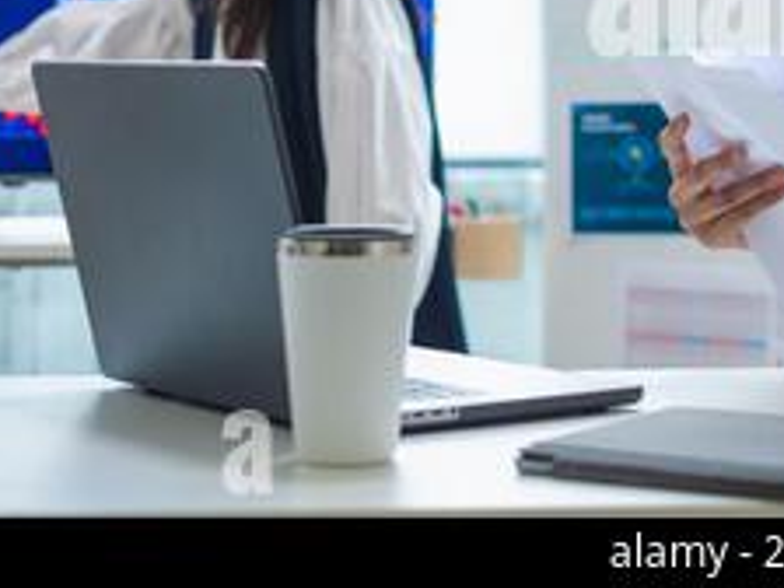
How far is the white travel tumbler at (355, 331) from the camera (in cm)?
277.3
